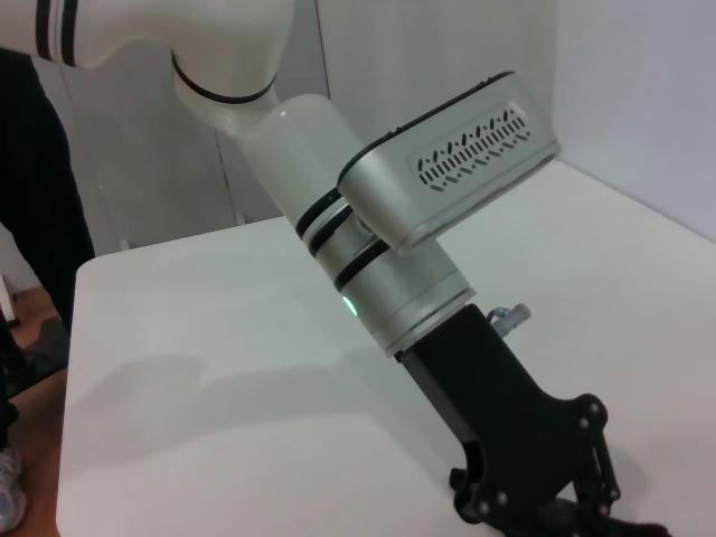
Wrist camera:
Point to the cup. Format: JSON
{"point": null}
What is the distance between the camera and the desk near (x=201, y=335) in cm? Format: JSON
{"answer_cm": 59.5}
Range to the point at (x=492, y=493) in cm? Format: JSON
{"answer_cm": 32.3}
